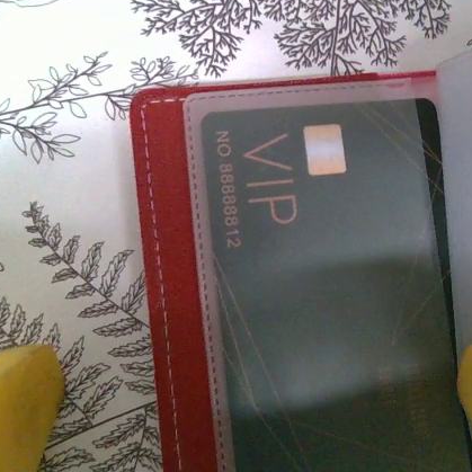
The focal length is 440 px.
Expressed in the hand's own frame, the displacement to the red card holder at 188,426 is 1.8 cm left, 0.9 cm down and 0.9 cm back.
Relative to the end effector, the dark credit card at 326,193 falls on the right.
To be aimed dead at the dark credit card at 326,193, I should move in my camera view up.
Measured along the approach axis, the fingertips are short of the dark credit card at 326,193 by 1.8 cm.
